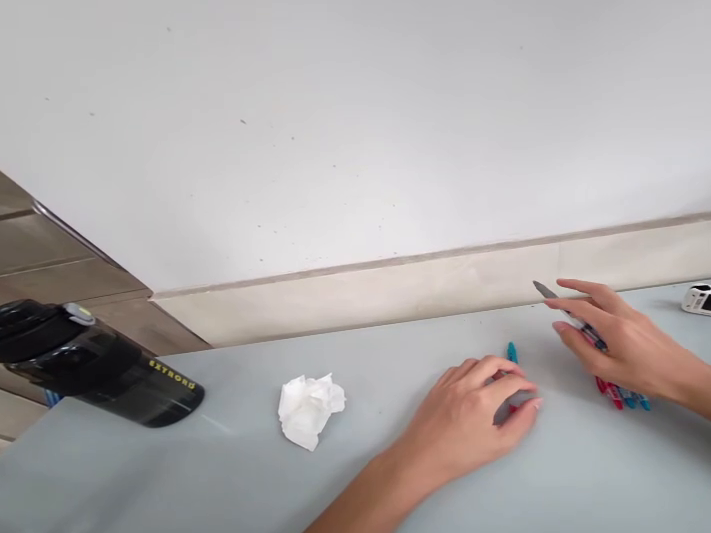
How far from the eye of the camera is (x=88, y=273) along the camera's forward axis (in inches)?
30.78

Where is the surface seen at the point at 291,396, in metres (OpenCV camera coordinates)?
(-0.073, 0.201, 0.375)

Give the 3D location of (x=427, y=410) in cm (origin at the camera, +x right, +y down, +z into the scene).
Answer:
(6.5, 17.6, 26.9)

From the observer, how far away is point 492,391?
0.251m

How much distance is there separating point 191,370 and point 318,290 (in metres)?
0.248

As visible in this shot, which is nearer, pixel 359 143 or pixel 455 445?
pixel 455 445

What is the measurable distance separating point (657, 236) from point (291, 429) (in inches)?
21.39

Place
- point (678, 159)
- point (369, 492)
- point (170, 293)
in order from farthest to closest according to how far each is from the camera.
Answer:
point (170, 293), point (678, 159), point (369, 492)

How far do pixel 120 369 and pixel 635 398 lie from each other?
54.4 centimetres

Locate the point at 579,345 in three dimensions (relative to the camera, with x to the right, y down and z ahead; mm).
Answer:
(212, 99, 257)

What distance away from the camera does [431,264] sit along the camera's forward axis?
0.432 meters

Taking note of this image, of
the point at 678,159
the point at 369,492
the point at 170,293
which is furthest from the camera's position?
the point at 170,293

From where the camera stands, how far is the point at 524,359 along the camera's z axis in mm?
345

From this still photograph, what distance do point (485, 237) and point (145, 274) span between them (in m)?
0.494

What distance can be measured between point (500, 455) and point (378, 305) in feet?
0.975

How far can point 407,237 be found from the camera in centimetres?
42.4

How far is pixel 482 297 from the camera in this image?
435 mm

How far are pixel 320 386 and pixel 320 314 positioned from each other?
0.531 ft

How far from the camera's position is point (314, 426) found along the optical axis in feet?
1.092

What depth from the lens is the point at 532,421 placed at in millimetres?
259

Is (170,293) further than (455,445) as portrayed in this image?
Yes

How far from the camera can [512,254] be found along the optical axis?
1.327ft
